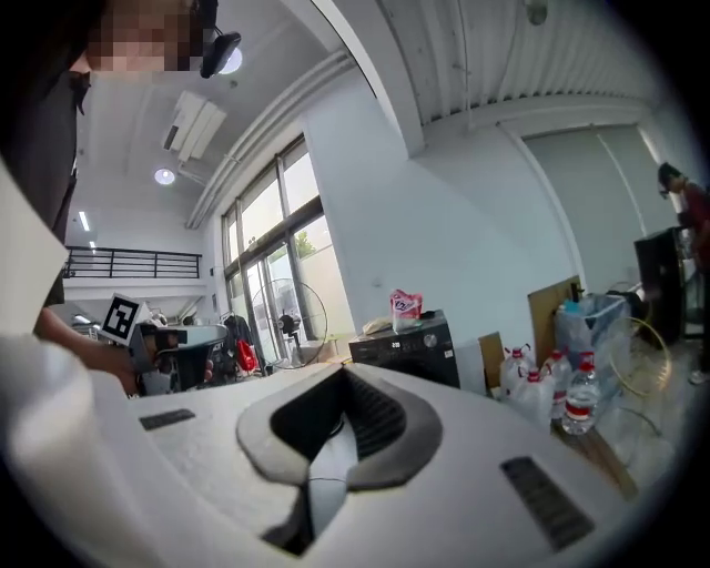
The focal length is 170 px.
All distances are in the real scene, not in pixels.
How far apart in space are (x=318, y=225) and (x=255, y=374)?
313.2cm

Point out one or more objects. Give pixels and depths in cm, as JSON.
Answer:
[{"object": "round dial", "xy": [430, 341], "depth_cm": 77.2}, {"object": "washing machine", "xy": [405, 345], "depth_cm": 84.4}, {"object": "pink bag", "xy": [405, 303], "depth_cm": 100.3}]

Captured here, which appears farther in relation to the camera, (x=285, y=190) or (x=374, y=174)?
(x=285, y=190)

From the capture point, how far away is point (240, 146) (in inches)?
104.45

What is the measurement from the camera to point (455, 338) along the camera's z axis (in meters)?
1.359

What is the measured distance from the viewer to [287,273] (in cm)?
281.2

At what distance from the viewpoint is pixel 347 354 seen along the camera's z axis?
1783 mm

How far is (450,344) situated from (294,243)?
263.4 centimetres

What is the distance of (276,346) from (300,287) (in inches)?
51.07

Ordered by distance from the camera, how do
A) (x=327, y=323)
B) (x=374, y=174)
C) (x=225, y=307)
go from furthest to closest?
(x=225, y=307)
(x=327, y=323)
(x=374, y=174)

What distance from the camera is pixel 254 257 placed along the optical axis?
3254mm

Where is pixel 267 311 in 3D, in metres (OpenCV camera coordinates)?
(-1.520, 0.523, 3.042)

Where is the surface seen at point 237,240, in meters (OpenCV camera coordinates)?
(-2.627, -1.065, 3.574)

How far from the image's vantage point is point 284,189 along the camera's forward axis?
2.822 meters

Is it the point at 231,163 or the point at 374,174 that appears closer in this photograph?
the point at 374,174

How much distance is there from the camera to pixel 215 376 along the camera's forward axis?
2674 mm

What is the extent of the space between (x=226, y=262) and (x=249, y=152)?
9.150 ft

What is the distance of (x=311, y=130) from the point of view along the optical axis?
215.0 cm
